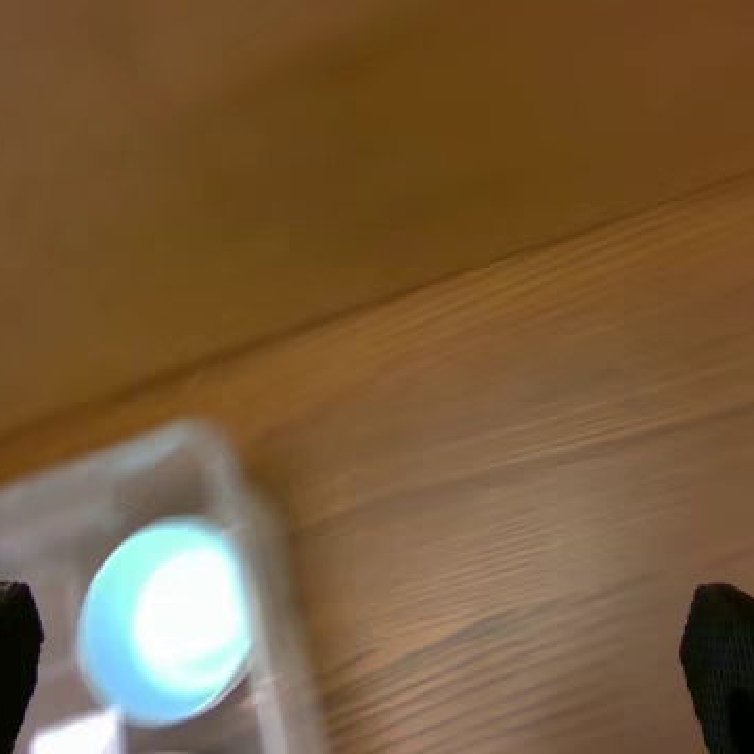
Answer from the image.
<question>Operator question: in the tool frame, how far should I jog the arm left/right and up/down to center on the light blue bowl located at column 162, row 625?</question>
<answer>left: 5.3 in, down: 11.4 in</answer>
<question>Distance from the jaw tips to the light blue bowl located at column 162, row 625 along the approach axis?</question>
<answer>11.4 in</answer>
